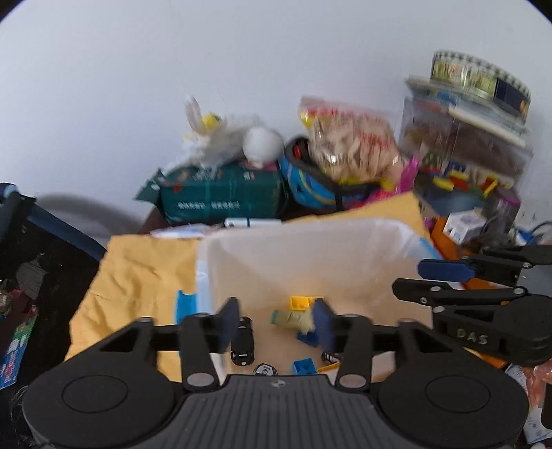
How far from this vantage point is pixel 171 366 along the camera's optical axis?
0.270 metres

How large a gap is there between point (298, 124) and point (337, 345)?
0.612m

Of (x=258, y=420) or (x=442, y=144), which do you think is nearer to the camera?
(x=258, y=420)

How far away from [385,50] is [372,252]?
1.757ft

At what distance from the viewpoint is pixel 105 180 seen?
2.123 feet

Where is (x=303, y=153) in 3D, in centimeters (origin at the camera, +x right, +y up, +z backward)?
(6.0, 19.9, -52.8)

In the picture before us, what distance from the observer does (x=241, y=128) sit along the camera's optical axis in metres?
0.513

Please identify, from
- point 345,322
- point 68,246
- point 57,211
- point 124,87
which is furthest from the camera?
point 57,211

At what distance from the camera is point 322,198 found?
20.52 inches

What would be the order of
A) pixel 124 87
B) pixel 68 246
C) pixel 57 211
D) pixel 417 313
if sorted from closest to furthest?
pixel 417 313
pixel 124 87
pixel 68 246
pixel 57 211

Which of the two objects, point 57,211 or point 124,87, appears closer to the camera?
point 124,87

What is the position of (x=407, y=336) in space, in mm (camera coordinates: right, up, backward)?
(48, -33, -81)

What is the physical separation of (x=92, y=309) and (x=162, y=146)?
1.578 feet

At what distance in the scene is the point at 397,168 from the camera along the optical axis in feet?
1.567

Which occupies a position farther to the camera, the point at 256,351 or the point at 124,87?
the point at 124,87

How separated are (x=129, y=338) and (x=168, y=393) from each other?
0.039m

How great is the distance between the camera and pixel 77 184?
634 mm

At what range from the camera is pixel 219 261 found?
27.6 cm

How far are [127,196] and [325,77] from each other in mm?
655

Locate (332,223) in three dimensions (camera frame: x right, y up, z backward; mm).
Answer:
(67, 25, -299)

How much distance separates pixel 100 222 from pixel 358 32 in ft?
3.141

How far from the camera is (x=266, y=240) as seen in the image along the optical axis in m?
0.285

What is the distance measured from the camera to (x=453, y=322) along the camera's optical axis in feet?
0.394
